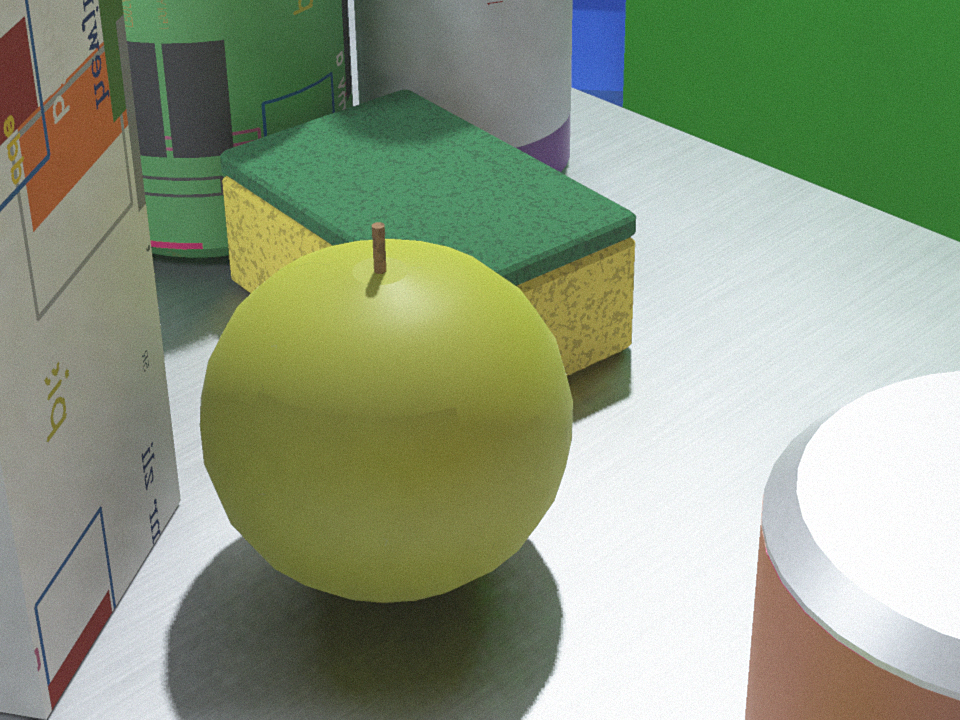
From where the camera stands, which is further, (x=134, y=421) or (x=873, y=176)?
(x=873, y=176)

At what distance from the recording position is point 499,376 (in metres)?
0.379

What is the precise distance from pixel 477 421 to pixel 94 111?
3.65 inches

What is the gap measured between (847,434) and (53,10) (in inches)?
6.77

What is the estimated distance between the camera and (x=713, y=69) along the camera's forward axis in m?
1.047

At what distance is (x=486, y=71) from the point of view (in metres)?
0.539

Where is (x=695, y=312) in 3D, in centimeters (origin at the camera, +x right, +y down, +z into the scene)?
(5.5, -1.2, 50.9)

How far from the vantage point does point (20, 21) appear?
0.337 metres

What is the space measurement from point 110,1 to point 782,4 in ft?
2.202

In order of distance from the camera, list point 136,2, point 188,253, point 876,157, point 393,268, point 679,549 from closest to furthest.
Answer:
point 393,268 < point 679,549 < point 136,2 < point 188,253 < point 876,157

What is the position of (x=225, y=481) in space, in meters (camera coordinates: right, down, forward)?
(-0.050, 0.024, 0.389)

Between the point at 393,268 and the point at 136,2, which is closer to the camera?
the point at 393,268

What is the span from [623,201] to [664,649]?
0.190 meters

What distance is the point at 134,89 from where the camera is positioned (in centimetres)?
50.4

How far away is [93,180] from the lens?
37.5cm

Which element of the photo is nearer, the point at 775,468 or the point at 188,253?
the point at 775,468

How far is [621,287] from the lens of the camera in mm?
480

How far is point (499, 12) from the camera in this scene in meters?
0.531

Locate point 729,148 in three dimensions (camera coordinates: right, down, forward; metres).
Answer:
(0.134, -0.113, 1.062)

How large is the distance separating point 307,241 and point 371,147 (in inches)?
1.46

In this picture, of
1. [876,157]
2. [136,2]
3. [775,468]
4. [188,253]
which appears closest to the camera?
[775,468]

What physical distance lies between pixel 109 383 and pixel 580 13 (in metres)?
1.311

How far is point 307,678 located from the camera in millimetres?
394
